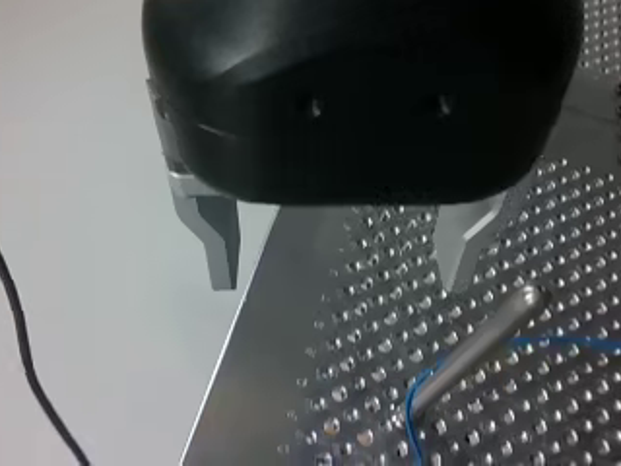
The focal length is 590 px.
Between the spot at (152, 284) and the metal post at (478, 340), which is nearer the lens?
the metal post at (478, 340)
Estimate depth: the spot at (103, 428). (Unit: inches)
roughly 12.3 in
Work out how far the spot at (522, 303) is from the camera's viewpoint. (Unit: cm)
roughly 21.9 cm
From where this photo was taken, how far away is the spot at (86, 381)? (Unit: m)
roughly 0.325 m
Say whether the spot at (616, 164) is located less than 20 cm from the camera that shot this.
no
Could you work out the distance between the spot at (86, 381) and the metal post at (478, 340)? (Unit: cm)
roughly 21.3 cm
